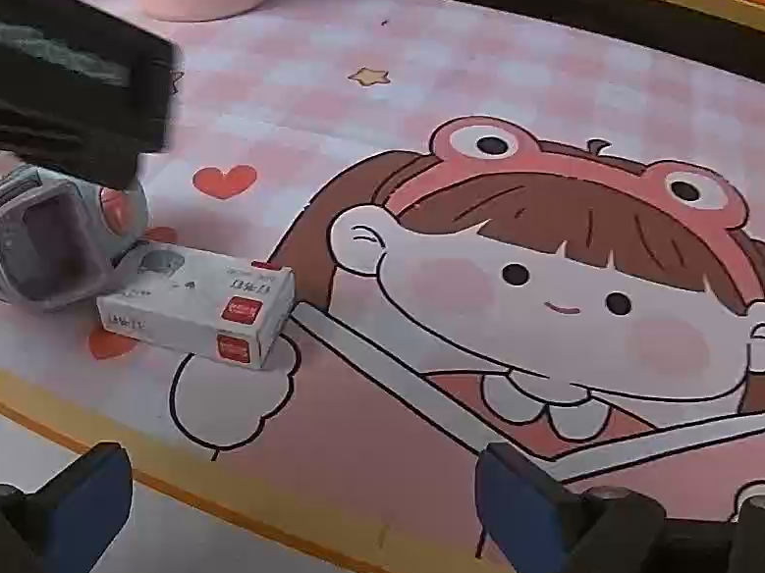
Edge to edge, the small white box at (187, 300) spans 0.033 m.
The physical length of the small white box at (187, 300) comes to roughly 0.052 m.
